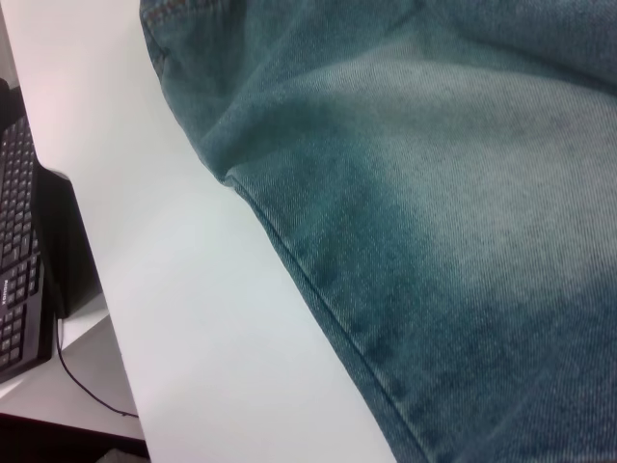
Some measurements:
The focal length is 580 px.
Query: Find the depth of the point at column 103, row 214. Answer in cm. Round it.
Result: 39 cm
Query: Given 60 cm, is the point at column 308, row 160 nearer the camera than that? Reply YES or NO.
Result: YES
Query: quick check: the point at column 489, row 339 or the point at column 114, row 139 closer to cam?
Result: The point at column 489, row 339
